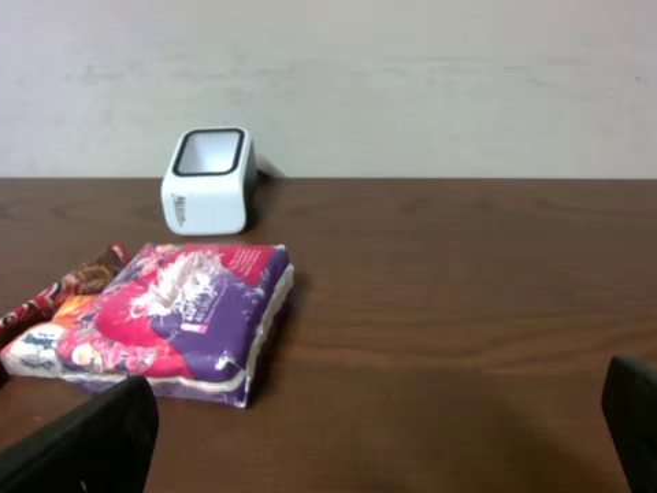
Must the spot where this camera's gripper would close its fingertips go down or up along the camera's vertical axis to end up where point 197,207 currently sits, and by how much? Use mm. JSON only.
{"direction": "up", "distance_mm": 76}

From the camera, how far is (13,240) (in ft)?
1.73

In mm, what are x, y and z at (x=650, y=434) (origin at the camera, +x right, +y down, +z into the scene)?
(59, 34, 76)

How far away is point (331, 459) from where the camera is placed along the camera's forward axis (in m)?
0.26

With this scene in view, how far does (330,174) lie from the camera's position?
0.62 metres

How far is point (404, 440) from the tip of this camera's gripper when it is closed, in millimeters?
197

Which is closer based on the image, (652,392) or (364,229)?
(652,392)

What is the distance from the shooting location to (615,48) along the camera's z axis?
480 millimetres

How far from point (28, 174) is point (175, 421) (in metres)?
0.57

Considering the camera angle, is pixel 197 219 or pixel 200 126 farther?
pixel 200 126

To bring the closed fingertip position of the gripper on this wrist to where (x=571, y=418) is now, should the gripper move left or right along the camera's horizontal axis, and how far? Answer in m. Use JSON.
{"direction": "right", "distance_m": 0.146}

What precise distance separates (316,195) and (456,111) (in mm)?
206

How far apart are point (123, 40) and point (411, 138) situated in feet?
1.25

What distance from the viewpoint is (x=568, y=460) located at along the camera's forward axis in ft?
0.80

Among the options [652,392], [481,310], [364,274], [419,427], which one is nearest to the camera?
[652,392]

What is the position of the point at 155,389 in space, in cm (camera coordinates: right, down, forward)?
(-11.1, 9.3, 29.8)

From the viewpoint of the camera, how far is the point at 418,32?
1.667ft

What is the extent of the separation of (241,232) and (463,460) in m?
0.34

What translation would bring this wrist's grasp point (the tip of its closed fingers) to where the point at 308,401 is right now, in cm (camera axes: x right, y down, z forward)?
(-2.1, 7.0, 20.6)

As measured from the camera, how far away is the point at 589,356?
30.9 centimetres

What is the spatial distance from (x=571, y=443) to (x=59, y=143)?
2.350 ft

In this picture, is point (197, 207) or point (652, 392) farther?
point (197, 207)

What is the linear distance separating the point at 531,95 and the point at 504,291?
282 mm

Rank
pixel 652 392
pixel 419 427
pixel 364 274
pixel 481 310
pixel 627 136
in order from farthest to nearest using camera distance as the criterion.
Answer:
pixel 627 136 → pixel 364 274 → pixel 481 310 → pixel 419 427 → pixel 652 392

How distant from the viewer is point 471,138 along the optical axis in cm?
56.1

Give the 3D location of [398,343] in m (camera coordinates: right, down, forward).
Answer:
(0.055, 0.074, 0.339)

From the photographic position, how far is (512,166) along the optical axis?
0.57 metres
